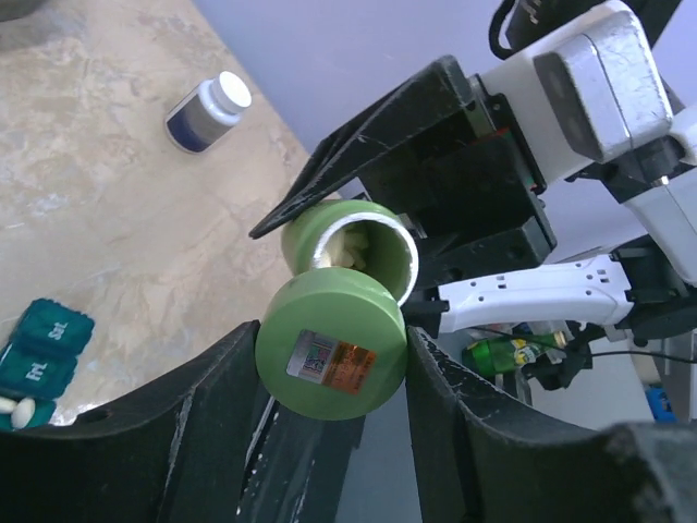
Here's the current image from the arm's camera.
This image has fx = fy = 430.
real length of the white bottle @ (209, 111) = 9.5 centimetres
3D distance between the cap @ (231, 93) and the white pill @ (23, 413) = 31.1 centimetres
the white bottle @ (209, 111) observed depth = 41.1 centimetres
